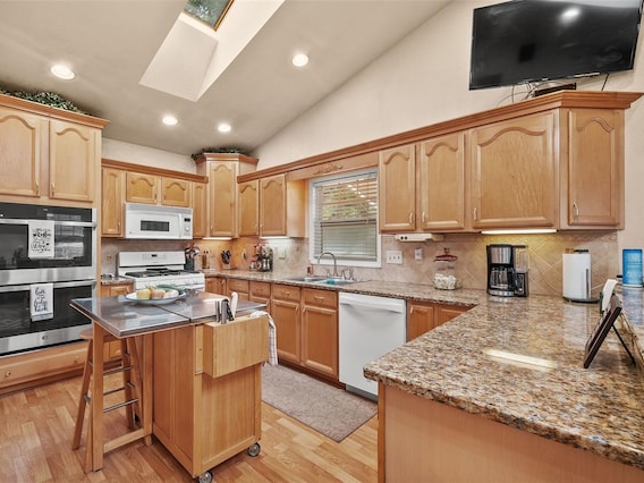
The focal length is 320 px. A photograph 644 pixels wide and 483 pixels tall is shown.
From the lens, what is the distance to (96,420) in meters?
1.78

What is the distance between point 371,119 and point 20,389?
4114 mm

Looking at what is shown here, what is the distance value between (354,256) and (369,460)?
80.5 inches

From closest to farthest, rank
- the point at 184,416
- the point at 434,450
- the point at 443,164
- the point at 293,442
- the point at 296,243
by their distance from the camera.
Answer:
the point at 434,450 → the point at 184,416 → the point at 293,442 → the point at 443,164 → the point at 296,243

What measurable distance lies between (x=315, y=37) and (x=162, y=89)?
5.51 feet

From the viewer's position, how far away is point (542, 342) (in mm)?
1188

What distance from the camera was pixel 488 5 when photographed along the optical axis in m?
2.75

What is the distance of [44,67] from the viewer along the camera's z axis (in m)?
2.83

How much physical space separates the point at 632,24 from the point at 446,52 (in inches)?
50.0

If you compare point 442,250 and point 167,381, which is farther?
point 442,250

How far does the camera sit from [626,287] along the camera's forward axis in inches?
75.7

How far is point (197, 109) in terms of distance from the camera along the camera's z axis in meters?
3.78

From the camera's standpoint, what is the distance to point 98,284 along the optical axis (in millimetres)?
3136

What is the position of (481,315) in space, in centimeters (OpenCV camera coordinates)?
(82, 38, 166)

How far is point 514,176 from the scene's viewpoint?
2.25 metres

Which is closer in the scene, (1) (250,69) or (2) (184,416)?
(2) (184,416)

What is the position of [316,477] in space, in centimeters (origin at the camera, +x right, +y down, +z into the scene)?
(-3, 130, 178)

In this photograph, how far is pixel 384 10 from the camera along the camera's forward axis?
291 cm

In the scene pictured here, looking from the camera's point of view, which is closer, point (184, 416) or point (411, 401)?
point (411, 401)

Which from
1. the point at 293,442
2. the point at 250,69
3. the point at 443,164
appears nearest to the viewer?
the point at 293,442

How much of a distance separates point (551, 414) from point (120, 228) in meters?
4.21

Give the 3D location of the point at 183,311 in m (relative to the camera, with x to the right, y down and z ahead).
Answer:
(-0.77, 0.38, 1.78)

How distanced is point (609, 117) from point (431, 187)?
117cm
